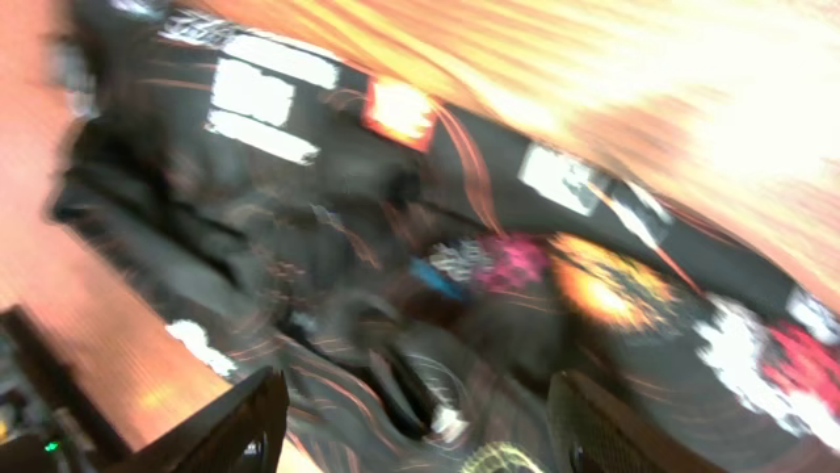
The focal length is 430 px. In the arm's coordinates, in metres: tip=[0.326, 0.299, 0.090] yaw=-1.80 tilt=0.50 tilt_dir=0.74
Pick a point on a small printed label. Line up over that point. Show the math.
Small printed label: pixel (561, 178)
Going straight down, the gripper lands at: (509, 287)
Error right in the picture ≈ 0.018 m
Error up in the picture ≈ 0.046 m
Picture right, in the arm's axes = (cos(yaw), sin(yaw)) = (cos(-1.80), sin(-1.80)) = (-0.227, -0.974)
Picture up, in the arm's axes = (-sin(yaw), cos(yaw)) = (0.974, -0.227)
Move = error right × picture right + error up × picture up = 0.018 × (-0.227, -0.974) + 0.046 × (0.974, -0.227) = (0.041, -0.028) m
Goal = tip + move = (0.326, 0.299) + (0.041, -0.028) = (0.367, 0.271) m
Distance to move = √(0.041² + (-0.028)²) = 0.050 m
Already lined up (within 0.02 m)? 0.050 ≥ 0.02, so no
